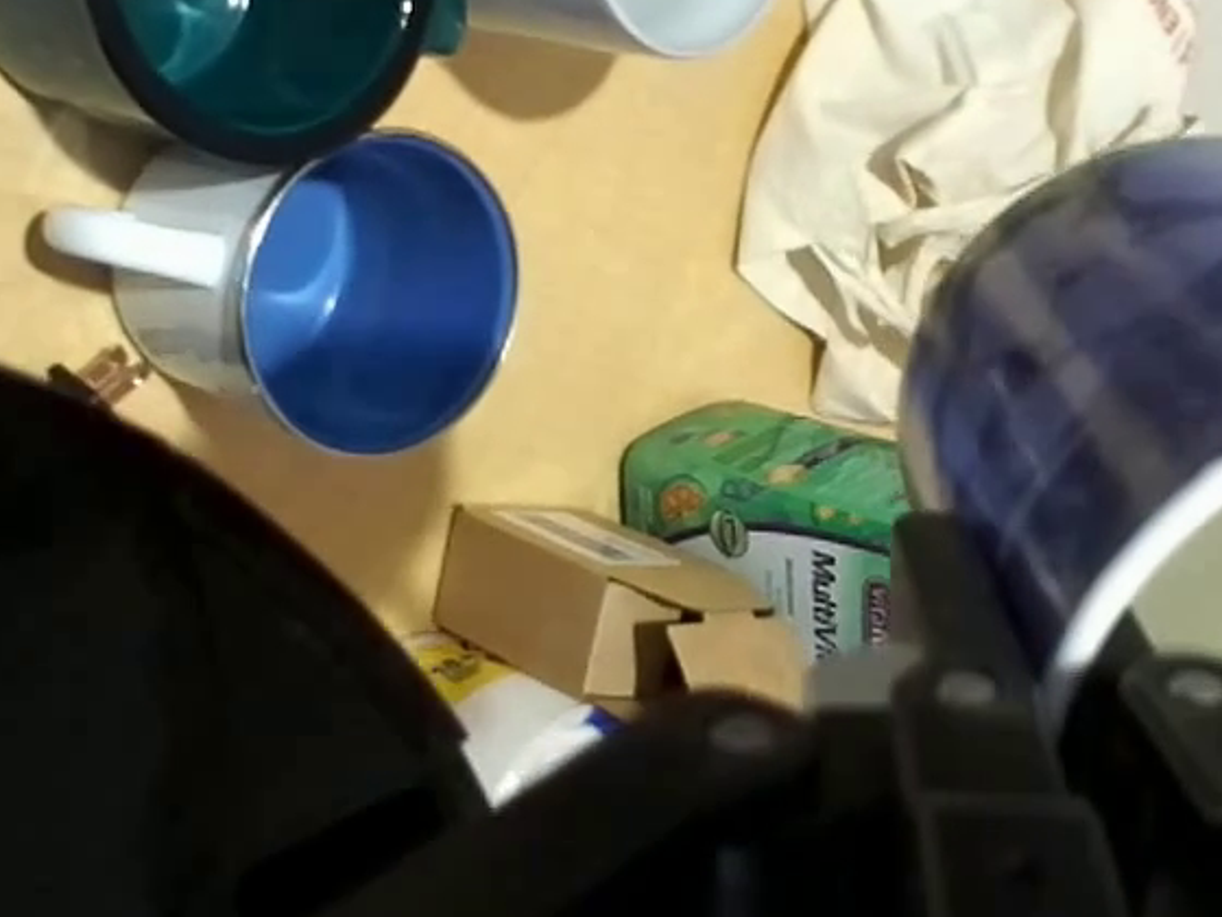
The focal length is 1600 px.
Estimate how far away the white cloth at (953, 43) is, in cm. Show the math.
Physical span ≈ 19.6 cm
Endpoints: (807, 8), (1178, 98)
Span in pixels = √((1178 − 807)² + (98 − 8)²) = 382 px
Depth = focal length × physical span ÷ span in pixels = 1600 × 19.6 ÷ 382 = 82.1 cm
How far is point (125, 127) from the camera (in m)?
0.523
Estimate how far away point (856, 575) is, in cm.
64.0
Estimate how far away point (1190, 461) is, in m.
0.133
